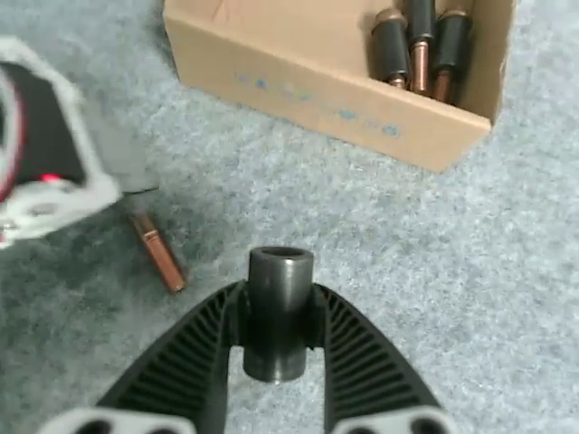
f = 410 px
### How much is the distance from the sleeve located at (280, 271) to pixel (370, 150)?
134 millimeters

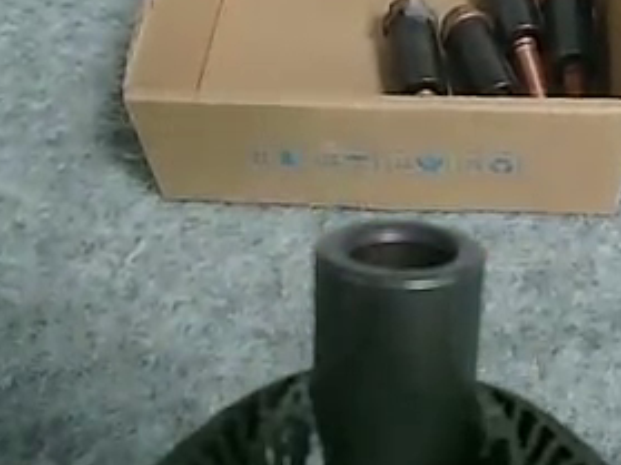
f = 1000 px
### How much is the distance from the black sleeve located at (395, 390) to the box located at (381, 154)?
208 millimeters

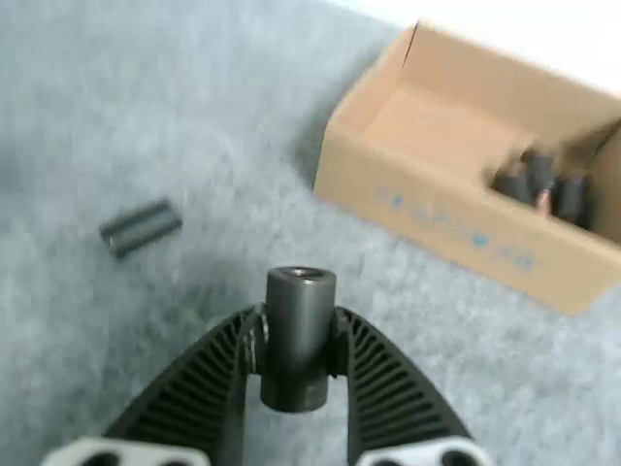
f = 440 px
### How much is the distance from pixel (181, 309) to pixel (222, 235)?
44 millimeters

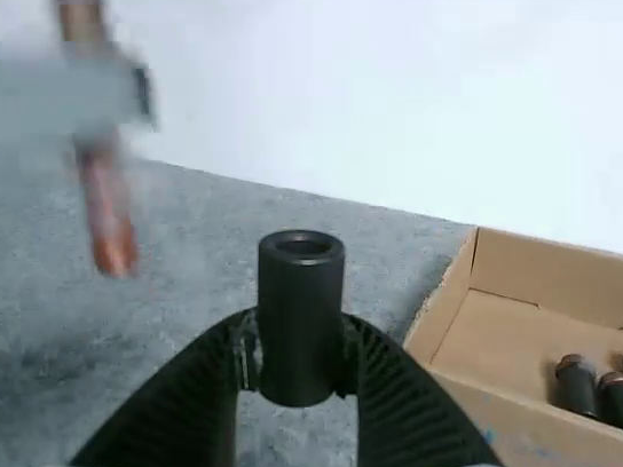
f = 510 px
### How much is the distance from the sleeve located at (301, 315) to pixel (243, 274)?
296 millimeters

